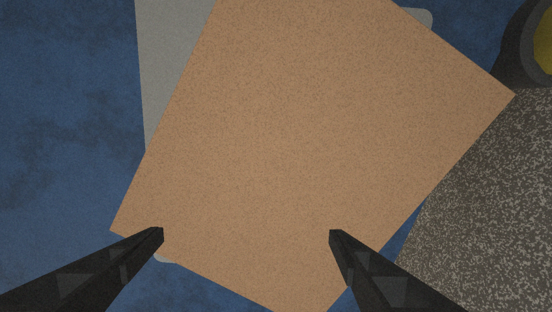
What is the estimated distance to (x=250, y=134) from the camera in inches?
6.29

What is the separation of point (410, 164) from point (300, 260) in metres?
0.12

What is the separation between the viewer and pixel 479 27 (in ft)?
0.68

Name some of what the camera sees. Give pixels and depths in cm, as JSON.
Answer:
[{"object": "box", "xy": [303, 142], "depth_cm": 16.1}]

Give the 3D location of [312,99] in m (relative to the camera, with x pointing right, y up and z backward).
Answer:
(0.025, 0.040, -0.153)

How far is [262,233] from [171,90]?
17.0 cm

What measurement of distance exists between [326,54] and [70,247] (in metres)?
0.38

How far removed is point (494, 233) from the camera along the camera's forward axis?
0.48m

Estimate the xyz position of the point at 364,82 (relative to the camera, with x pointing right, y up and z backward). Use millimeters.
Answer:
(61, 50, -149)

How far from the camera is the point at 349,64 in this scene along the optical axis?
146 mm

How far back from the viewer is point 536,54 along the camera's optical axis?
0.19m

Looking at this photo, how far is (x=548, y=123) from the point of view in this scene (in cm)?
43.7

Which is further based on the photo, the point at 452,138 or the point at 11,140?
the point at 11,140

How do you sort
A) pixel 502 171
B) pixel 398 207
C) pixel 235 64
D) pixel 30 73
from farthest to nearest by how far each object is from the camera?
pixel 502 171 → pixel 30 73 → pixel 398 207 → pixel 235 64

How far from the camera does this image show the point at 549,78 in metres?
0.20

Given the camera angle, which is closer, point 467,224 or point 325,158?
point 325,158

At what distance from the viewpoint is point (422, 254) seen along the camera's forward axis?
649 mm

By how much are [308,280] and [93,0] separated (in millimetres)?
329
